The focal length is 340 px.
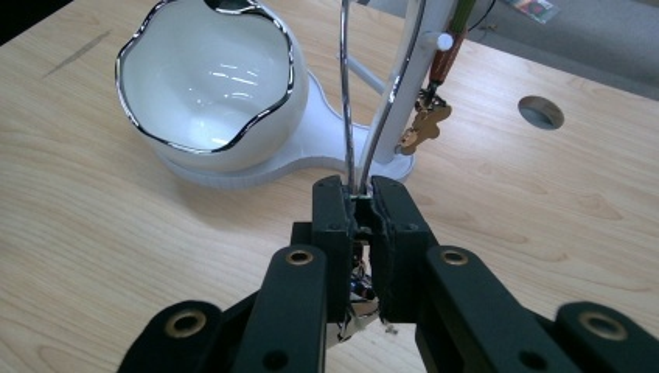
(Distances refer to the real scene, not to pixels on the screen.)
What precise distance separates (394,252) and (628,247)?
0.32 meters

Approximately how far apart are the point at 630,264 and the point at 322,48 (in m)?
0.36

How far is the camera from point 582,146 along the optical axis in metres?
0.34

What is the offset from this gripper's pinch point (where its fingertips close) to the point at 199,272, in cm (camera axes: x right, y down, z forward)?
(-10.4, 5.7, 13.6)

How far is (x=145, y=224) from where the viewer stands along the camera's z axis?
26.5 centimetres

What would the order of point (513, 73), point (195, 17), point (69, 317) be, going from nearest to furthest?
point (69, 317), point (195, 17), point (513, 73)

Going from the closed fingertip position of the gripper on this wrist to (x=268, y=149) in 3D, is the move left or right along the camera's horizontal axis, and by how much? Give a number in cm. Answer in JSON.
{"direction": "left", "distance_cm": 5.3}

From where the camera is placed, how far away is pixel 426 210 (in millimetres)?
290

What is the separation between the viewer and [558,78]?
39.4 centimetres

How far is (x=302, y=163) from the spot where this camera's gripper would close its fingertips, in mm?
190

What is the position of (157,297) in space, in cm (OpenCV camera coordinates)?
(-12.1, 7.9, 23.8)

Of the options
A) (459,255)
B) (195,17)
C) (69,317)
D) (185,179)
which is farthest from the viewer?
(185,179)

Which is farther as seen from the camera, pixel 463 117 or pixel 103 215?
pixel 463 117

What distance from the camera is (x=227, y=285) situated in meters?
0.24

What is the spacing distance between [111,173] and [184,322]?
11.00 inches

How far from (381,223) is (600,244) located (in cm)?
29.8

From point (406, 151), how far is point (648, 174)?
0.25 m

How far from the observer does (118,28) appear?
38.1 cm

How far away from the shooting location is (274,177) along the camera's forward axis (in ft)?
0.96

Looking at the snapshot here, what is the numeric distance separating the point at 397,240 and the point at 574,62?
1817 millimetres

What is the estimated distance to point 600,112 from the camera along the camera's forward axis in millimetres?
371

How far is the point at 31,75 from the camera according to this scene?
33.5cm

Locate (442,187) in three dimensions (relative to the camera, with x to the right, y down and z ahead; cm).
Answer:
(10.2, 0.1, 30.3)

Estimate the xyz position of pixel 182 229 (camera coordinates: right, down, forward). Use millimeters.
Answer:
(-115, 34, 265)

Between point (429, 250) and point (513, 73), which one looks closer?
point (429, 250)

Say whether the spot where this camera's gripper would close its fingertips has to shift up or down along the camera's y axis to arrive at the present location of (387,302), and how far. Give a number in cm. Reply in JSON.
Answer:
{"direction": "down", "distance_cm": 2.2}
